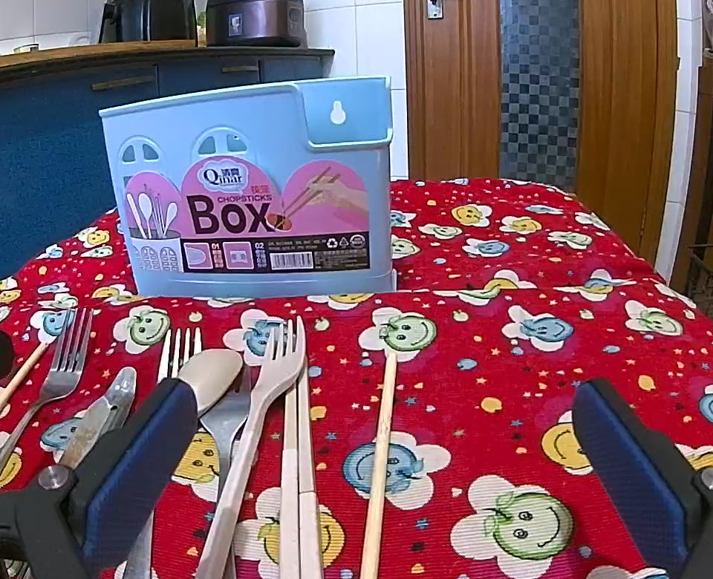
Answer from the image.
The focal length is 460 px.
Q1. So which is further, the spot at pixel <237, 545> or the spot at pixel <636, 332>? Answer in a sentence.
A1. That's the spot at pixel <636, 332>.

Q2. So which is further, the spot at pixel <664, 23> or the spot at pixel <252, 385>? Answer in a sentence.
A2. That's the spot at pixel <664, 23>.

Q3. So which is further, the spot at pixel <601, 96> or the spot at pixel <318, 33>? Answer in a sentence.
A3. That's the spot at pixel <318, 33>.

Q4. Is the spot at pixel <504, 88> less than 2300 millimeters out from the lens?
A4. Yes.

Q5. How far is the spot at pixel <318, 33> away from the spot at pixel <601, 96>? Measure in mm. Answer in a sentence.
A5. That's roughly 975 millimeters.

Q6. How far are the spot at pixel <252, 385> and the spot at pixel <664, 23> from each other? Measure in mm. Tell me briefly.
A6. About 1488 millimeters apart.

